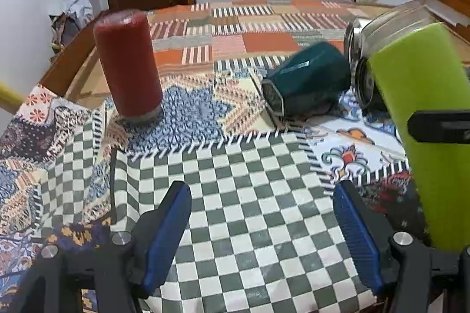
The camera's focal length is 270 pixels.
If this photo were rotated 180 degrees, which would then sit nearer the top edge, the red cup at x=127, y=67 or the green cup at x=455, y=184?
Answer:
the green cup
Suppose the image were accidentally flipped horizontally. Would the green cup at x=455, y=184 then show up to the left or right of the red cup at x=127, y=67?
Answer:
left
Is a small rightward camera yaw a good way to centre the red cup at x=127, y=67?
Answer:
no
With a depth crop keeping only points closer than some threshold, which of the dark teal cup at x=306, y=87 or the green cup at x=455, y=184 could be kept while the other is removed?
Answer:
the green cup
